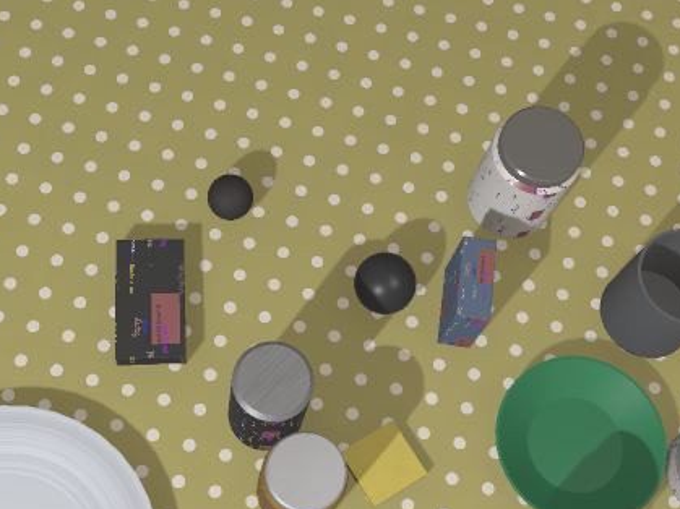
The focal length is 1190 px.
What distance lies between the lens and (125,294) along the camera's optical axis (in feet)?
3.474

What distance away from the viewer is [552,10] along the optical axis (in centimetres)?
124.3

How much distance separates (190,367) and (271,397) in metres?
0.150

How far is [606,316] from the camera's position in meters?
1.114

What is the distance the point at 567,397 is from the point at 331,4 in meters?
0.459

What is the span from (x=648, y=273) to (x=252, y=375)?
42.2 cm

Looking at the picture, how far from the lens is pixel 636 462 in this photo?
42.10 inches

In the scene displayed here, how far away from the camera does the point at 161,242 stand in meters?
1.080

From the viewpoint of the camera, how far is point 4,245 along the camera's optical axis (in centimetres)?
108.5

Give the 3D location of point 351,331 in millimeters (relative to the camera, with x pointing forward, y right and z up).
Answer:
(1094, 10, -71)

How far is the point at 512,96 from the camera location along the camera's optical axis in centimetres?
120.1

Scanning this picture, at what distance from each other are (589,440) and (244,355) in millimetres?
338

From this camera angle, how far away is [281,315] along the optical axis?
42.97 inches

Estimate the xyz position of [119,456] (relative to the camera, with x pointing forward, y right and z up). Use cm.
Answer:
(100.8, -18.8, -17.2)
